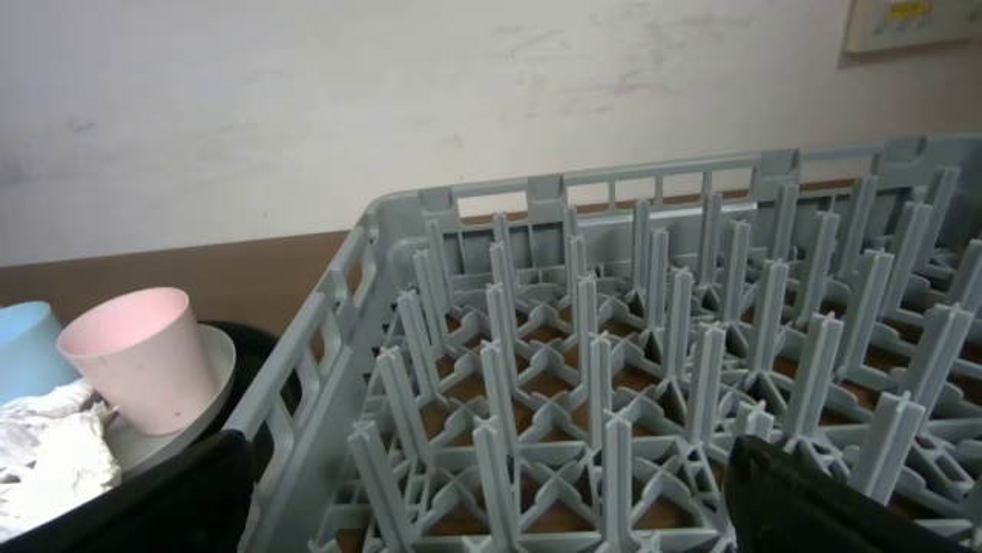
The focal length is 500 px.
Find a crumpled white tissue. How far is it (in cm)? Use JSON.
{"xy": [56, 446], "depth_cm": 26.9}
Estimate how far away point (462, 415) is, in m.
0.312
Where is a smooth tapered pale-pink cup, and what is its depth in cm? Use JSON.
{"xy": [132, 354], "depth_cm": 30.1}
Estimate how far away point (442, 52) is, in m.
0.536
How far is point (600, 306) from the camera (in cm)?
39.7
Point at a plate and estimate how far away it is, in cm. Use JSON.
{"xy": [221, 361], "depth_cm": 37.4}
